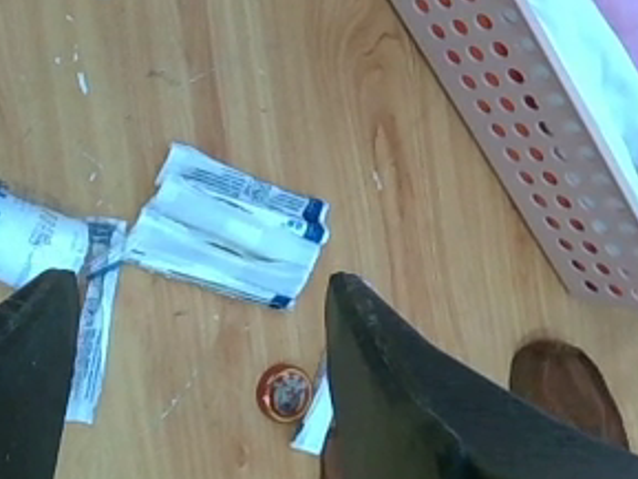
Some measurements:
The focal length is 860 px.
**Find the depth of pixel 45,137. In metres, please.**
0.332

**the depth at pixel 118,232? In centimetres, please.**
34.4

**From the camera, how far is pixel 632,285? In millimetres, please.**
443

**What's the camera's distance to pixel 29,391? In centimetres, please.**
11.5

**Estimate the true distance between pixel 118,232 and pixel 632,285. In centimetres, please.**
25.7

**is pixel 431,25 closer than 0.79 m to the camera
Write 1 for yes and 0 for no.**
1

